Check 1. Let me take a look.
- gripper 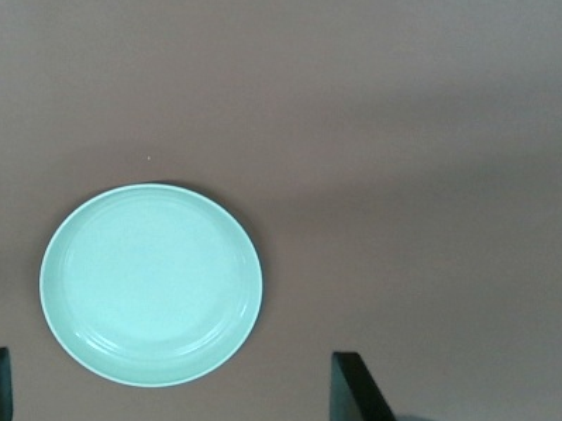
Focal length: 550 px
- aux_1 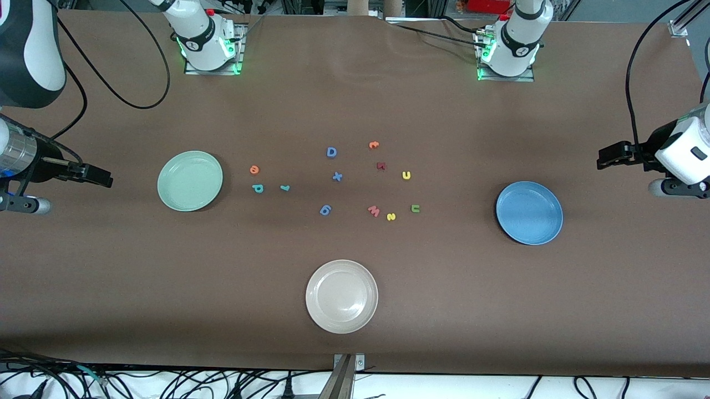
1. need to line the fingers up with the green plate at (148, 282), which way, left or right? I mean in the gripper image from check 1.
left
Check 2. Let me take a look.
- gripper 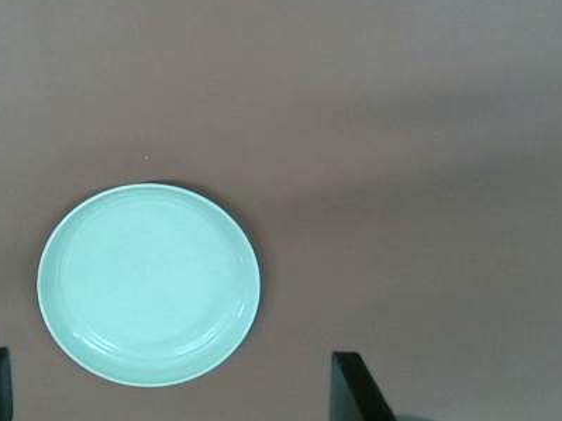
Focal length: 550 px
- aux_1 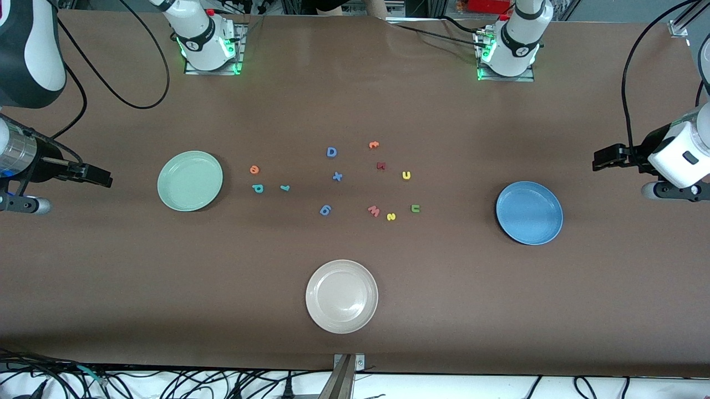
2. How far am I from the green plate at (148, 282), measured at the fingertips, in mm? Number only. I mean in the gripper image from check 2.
352
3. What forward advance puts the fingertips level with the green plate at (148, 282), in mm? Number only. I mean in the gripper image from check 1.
338
